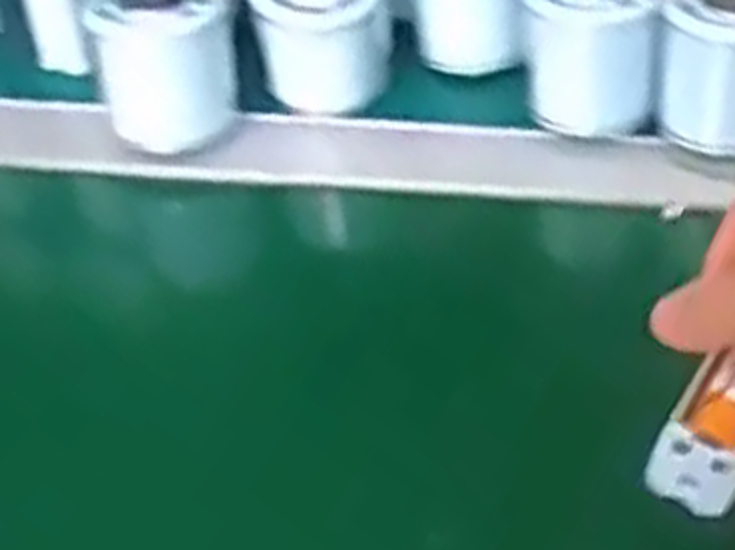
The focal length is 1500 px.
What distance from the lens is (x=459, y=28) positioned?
2.292 feet

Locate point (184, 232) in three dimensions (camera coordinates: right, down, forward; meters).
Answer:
(-0.085, -0.020, 0.723)

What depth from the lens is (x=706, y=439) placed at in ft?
1.412

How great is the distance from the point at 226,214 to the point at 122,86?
8.3 cm

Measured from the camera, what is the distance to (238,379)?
36.28 inches

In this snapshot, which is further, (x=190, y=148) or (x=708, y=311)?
(x=190, y=148)

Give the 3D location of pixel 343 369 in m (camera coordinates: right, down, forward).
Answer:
(-0.015, 0.061, 0.967)

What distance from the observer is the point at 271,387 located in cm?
95.0

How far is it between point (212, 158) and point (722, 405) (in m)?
0.314

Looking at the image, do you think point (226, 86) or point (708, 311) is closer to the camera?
point (708, 311)

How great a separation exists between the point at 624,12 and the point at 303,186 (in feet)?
0.547

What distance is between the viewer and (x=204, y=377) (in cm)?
90.3

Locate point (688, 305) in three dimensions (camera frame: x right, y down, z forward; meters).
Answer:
(0.098, 0.009, 0.454)

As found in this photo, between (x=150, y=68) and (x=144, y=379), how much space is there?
0.271 m

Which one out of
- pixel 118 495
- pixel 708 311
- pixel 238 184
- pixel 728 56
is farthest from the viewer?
pixel 118 495

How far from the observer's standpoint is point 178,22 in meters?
0.658

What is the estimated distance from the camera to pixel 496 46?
68.6 cm

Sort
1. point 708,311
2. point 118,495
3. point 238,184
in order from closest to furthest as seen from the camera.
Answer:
point 708,311
point 238,184
point 118,495

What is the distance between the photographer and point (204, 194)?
70.4 cm

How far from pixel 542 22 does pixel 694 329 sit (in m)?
0.229

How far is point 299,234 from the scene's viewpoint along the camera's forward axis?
0.733 meters

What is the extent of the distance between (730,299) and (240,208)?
321 mm
